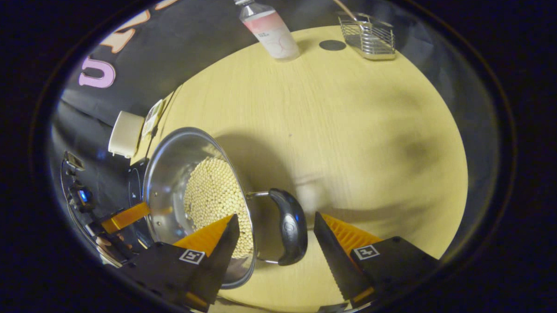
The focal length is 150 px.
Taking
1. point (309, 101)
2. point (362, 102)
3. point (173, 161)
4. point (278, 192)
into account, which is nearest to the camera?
point (278, 192)

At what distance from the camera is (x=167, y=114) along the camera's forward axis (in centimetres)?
40.1

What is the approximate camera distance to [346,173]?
16.2 cm

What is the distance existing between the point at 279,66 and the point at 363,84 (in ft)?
0.539

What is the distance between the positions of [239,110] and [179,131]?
0.114 meters

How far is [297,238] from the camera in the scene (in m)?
0.096

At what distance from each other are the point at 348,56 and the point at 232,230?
1.124 feet

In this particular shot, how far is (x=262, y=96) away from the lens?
24.0cm

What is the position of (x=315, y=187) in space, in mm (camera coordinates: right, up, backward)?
(45, -42, -172)

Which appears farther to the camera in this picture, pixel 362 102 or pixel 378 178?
pixel 362 102

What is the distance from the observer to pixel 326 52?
21.3cm

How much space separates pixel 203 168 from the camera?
248mm

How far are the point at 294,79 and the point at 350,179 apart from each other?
200 mm

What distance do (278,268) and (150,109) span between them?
796 millimetres

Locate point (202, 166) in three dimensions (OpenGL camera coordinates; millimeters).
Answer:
(-138, -20, -248)

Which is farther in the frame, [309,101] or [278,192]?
[309,101]

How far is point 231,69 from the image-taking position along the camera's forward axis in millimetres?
309

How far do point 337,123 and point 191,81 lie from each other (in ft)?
1.621

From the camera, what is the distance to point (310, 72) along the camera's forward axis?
8.47 inches

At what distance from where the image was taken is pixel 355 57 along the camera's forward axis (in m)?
0.188

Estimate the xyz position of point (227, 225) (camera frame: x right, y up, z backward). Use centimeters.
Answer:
(-4.5, -7.1, -11.6)

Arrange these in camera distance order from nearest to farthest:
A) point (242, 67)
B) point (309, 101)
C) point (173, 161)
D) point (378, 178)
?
point (378, 178) → point (309, 101) → point (173, 161) → point (242, 67)

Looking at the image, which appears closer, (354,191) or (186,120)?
(354,191)
